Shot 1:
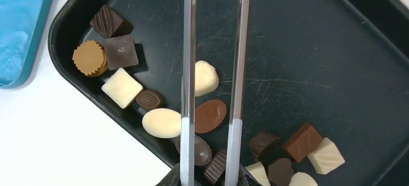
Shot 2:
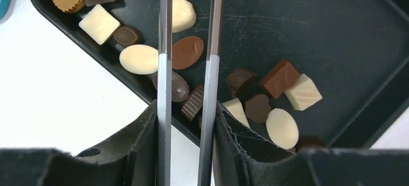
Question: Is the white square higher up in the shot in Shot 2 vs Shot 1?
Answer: Yes

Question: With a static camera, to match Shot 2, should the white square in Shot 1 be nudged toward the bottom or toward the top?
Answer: Toward the top

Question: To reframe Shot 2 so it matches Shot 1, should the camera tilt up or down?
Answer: Up

